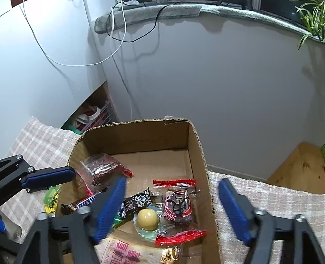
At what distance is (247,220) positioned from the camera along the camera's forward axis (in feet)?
0.20

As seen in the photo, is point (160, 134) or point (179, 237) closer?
point (179, 237)

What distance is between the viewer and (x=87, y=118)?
717mm

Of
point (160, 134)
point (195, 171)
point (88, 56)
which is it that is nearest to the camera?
point (195, 171)

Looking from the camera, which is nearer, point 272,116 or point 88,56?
point 272,116

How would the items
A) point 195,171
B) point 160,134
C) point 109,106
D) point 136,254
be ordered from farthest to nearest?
point 109,106
point 160,134
point 195,171
point 136,254

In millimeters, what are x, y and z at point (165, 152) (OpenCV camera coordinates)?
(4, 32, 241)

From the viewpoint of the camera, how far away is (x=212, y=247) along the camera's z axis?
0.368 ft

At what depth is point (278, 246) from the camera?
0.12 metres

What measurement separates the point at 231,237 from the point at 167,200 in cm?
9.8

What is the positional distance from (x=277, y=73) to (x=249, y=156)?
453 millimetres

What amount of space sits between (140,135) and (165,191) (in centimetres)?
8.8

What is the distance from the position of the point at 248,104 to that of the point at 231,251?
49.8 cm

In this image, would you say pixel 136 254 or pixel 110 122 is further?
pixel 110 122

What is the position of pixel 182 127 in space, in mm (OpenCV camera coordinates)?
(27, -7, 209)

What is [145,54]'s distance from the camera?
52.9 centimetres

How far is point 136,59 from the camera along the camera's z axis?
559 millimetres

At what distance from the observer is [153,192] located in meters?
0.20

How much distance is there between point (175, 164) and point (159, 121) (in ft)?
0.23

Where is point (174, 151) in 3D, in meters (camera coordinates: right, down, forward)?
(0.018, 0.030, 0.241)

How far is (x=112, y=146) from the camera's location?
236 mm

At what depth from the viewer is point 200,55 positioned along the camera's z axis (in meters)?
0.45

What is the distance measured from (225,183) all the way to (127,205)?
0.13m
